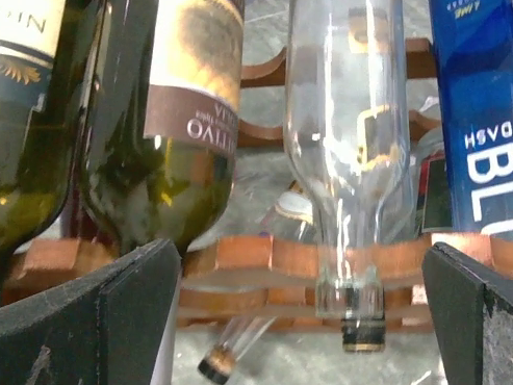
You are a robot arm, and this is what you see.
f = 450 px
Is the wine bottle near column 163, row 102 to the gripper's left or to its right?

Left.

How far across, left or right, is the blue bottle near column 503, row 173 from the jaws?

11.7 centimeters to the right.

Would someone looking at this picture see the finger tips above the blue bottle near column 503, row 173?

No.

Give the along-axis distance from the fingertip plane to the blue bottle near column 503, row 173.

10.3 centimeters.

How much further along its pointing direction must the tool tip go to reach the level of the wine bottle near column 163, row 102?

7.6 centimeters.

